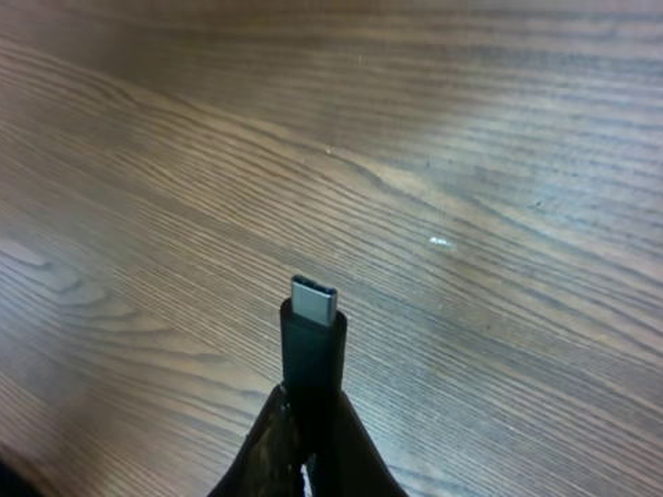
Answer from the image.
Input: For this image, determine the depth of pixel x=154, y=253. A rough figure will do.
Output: 33cm
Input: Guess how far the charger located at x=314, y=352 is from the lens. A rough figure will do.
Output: 9cm
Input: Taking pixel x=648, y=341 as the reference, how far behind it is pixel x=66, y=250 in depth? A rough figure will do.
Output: 13cm
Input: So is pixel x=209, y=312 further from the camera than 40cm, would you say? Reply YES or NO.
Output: NO
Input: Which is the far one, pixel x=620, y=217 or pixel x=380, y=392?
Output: pixel x=380, y=392
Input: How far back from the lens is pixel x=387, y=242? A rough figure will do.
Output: 28cm
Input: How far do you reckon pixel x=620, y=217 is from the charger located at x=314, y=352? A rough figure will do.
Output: 22cm
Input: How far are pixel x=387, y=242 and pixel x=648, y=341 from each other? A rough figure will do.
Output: 15cm
